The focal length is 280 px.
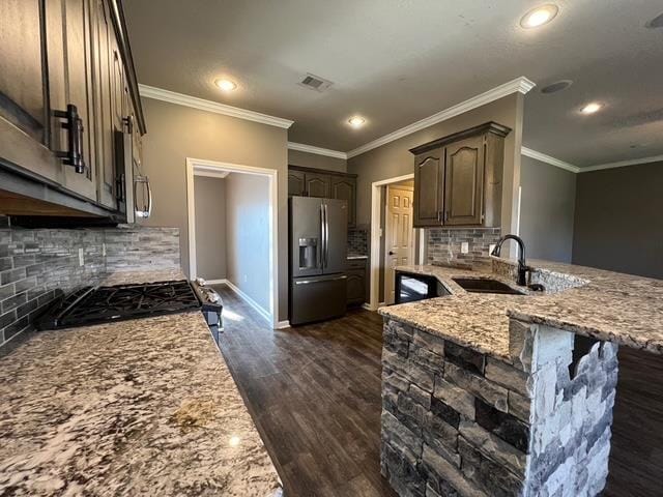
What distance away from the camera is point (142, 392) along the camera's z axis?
2.18ft

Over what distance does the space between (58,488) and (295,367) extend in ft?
7.89

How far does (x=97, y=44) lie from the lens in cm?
90

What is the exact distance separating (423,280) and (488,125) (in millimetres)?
1547

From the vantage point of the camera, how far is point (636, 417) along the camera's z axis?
6.66 feet

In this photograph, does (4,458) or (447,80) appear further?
(447,80)

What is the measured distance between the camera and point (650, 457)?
5.48ft

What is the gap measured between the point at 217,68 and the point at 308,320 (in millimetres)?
2969

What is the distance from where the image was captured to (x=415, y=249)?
402 cm

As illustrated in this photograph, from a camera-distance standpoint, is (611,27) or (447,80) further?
(447,80)

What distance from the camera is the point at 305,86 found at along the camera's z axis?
8.82 feet

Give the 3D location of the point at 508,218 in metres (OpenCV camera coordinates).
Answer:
(1.68, -0.28, 2.63)

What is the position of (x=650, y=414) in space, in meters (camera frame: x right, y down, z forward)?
(2.38, 1.24, 2.06)

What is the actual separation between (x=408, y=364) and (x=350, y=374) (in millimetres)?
1451

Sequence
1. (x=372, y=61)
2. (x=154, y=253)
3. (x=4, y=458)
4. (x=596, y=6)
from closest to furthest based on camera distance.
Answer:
(x=4, y=458)
(x=596, y=6)
(x=372, y=61)
(x=154, y=253)

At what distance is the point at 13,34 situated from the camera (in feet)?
1.38

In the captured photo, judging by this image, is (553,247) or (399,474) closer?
(399,474)

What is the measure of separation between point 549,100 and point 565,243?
400cm

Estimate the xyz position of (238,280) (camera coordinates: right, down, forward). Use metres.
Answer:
(-1.87, 0.64, 5.57)

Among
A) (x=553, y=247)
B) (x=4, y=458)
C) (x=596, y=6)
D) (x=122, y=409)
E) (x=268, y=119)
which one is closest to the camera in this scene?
(x=4, y=458)

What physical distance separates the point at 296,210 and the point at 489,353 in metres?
2.97

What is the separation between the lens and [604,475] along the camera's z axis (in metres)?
1.42

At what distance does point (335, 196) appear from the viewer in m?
4.50
